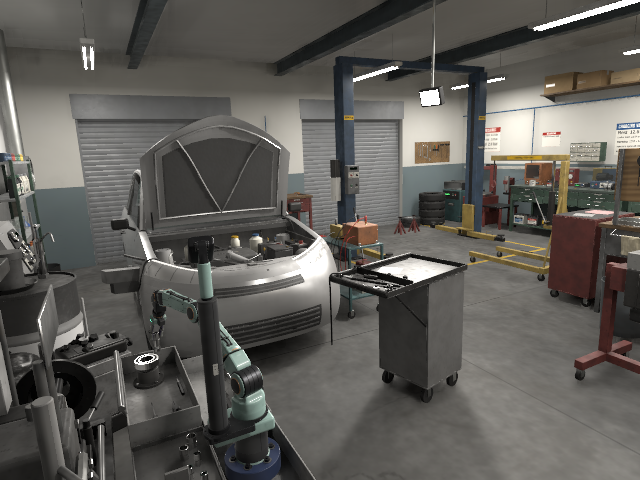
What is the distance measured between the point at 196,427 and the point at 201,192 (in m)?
2.808

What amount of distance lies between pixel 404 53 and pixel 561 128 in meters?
3.209

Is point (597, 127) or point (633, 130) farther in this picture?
point (597, 127)

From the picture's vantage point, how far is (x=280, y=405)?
2821 mm

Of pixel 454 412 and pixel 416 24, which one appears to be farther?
pixel 416 24

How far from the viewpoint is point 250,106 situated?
7488 millimetres

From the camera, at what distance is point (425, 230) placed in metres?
8.626

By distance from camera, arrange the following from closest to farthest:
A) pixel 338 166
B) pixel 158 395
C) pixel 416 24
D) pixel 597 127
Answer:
pixel 158 395 → pixel 416 24 → pixel 338 166 → pixel 597 127

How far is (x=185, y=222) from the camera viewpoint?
395.6cm

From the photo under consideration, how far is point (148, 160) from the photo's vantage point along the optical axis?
3.563 meters

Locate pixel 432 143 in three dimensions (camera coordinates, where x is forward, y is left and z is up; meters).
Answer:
(9.447, -2.488, 2.134)

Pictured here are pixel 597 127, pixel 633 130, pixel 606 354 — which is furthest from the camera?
pixel 597 127

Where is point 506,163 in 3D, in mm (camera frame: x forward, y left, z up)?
(8878, -3876, 1590)

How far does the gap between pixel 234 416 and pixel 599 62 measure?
830.0 cm

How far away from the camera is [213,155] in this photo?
381.7 cm

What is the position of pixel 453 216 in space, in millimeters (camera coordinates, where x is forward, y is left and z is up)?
(9506, -2971, 523)

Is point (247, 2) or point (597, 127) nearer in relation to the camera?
point (247, 2)

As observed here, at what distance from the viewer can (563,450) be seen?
2.309 m

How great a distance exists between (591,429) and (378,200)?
7.017 m

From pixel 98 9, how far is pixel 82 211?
313.8 centimetres

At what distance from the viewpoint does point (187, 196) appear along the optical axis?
3860 mm

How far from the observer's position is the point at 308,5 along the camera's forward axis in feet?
15.303

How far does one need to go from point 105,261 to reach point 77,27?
3453 mm
